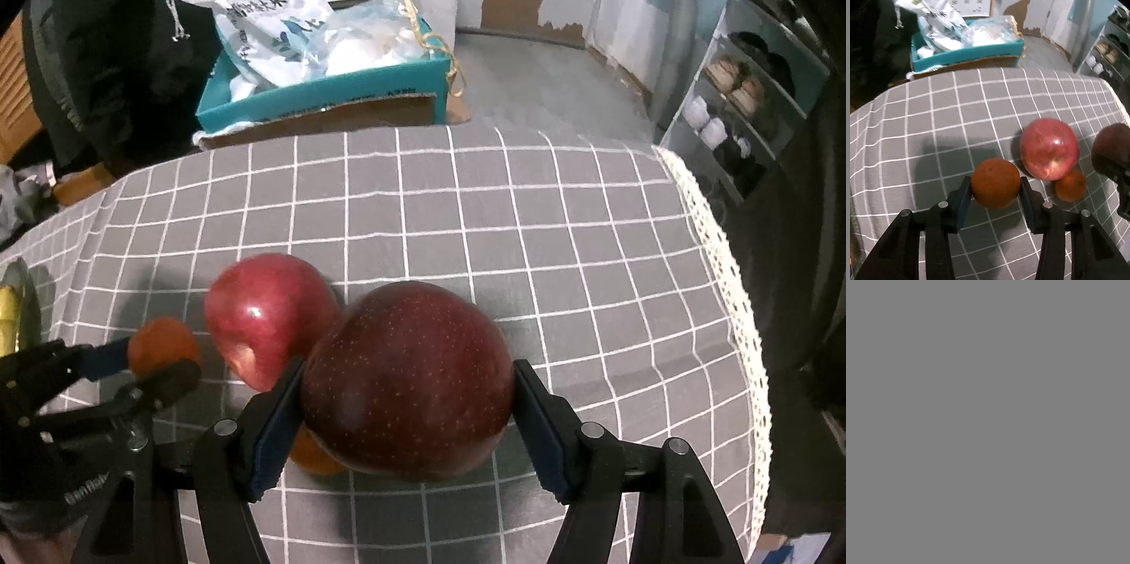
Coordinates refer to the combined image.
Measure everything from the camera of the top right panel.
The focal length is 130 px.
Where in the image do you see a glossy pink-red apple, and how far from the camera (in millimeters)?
[1049,149], 117 millimeters

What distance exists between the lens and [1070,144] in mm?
117

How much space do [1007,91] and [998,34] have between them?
0.970 ft

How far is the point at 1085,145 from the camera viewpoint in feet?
0.64

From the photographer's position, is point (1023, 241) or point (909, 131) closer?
point (1023, 241)

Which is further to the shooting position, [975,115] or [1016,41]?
[1016,41]

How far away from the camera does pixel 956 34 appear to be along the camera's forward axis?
307 mm

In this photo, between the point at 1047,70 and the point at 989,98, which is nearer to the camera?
the point at 989,98

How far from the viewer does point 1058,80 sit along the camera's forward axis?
226mm

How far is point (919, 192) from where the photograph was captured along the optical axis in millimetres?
129

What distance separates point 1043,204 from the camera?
0.229ft

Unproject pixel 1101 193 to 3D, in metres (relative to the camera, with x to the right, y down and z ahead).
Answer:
(0.195, 0.092, 0.155)

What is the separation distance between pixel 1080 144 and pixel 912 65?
423mm

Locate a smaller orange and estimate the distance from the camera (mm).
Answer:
[1071, 186], 126 mm

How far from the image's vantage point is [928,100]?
0.18 m

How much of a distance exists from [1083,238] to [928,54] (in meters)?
0.49

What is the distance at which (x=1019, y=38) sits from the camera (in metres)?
0.32

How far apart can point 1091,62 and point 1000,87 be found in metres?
1.06

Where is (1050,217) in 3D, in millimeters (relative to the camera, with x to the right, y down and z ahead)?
(33, 43, 58)
